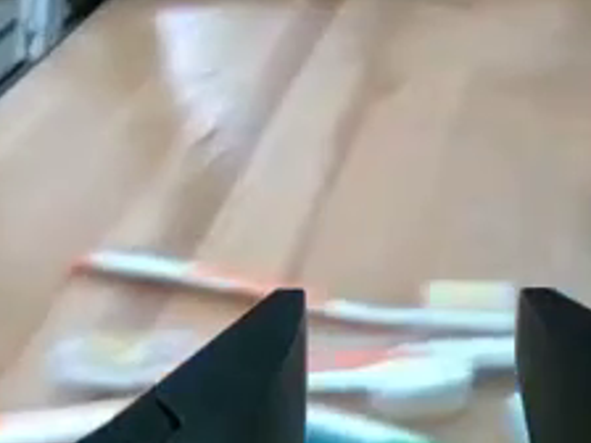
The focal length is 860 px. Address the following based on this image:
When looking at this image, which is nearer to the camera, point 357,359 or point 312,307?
point 357,359

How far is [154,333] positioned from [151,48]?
265mm

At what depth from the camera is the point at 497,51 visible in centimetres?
45.2

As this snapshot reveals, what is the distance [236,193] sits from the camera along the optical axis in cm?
38.6

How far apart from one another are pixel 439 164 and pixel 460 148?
15 millimetres

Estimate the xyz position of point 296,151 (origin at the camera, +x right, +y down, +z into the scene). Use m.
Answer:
(0.001, -0.034, 0.406)

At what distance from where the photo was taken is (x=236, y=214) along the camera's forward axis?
0.373m

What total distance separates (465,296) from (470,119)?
0.404 ft

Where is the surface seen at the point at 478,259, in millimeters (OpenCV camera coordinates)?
(69, 14, 320)

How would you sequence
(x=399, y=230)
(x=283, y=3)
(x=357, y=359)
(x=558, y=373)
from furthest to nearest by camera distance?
1. (x=283, y=3)
2. (x=399, y=230)
3. (x=357, y=359)
4. (x=558, y=373)

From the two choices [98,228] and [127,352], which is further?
[98,228]

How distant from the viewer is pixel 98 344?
32.1cm

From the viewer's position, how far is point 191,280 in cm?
33.9

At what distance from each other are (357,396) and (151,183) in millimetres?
172

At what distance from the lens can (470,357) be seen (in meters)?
0.281

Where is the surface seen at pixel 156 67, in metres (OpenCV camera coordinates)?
(-0.083, -0.093, 0.512)

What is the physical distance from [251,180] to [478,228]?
0.110 metres

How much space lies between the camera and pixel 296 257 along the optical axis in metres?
0.341

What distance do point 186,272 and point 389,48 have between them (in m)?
0.203

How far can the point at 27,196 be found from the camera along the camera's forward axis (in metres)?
0.416

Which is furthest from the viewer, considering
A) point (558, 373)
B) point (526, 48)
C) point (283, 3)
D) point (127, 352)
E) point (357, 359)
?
point (283, 3)

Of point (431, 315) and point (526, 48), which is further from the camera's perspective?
point (526, 48)

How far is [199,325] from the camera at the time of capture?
0.321 meters
